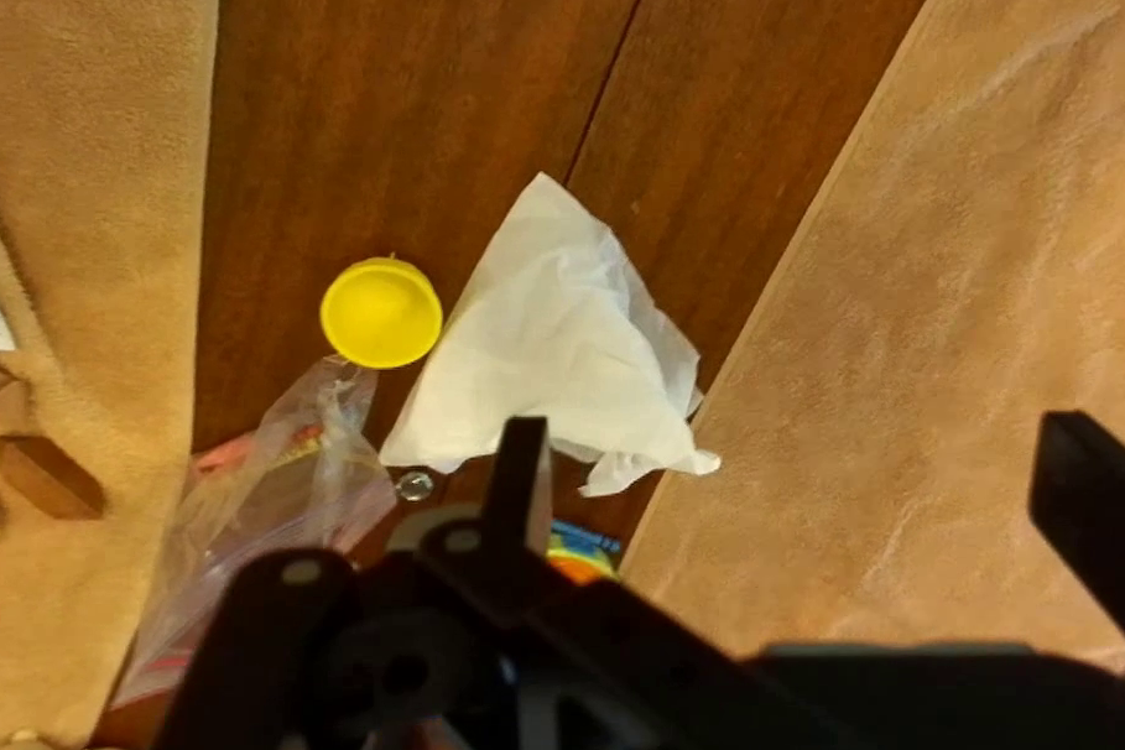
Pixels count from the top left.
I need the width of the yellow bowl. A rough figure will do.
~6 centimeters
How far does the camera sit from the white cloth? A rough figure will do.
~52 centimeters
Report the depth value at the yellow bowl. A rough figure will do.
~48 centimeters
